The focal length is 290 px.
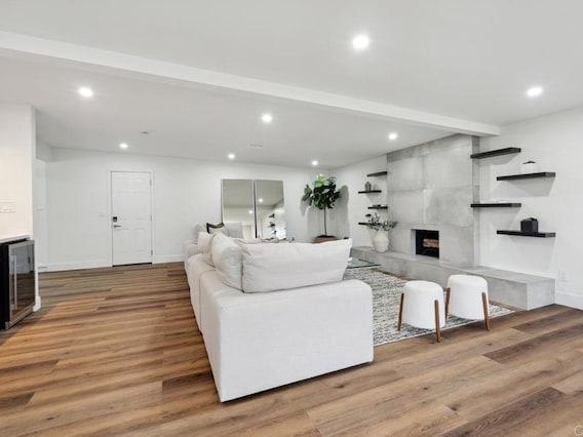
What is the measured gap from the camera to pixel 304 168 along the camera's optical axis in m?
8.17

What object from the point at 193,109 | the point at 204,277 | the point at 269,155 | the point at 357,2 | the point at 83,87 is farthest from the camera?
the point at 269,155

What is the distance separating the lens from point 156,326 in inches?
119

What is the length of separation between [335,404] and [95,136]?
5.31 meters

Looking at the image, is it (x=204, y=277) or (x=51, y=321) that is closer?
(x=204, y=277)

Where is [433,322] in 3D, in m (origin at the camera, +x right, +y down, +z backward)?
(1.29, 0.94, -2.63)

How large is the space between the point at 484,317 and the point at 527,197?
2106mm

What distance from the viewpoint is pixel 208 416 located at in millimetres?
1670

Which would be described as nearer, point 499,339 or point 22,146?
point 499,339

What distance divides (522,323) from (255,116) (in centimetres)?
387

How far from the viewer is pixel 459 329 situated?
9.35ft

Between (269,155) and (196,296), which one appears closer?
(196,296)

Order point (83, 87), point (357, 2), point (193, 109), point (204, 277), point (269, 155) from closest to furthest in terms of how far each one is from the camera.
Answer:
point (357, 2) < point (204, 277) < point (83, 87) < point (193, 109) < point (269, 155)

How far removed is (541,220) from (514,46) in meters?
2.56

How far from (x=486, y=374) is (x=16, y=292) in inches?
172

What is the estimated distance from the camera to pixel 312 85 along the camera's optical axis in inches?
114

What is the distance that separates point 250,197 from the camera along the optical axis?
24.3 ft

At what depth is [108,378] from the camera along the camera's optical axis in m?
2.10

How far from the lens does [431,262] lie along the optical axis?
479 centimetres

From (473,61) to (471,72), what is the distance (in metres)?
0.22

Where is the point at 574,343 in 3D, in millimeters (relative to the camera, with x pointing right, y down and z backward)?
(2488, 1097, -2542)

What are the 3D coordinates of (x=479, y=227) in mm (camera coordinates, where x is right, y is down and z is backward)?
(2921, 136, -4500)

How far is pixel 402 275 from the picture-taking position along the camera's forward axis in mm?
5104
